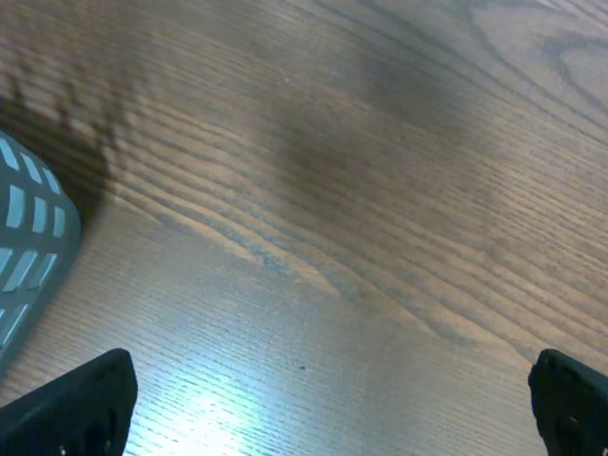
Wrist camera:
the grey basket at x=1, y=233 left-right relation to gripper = left
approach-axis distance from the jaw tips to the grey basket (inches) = 3.7
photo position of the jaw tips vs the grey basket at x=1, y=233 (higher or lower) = lower
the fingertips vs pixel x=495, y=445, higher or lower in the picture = higher
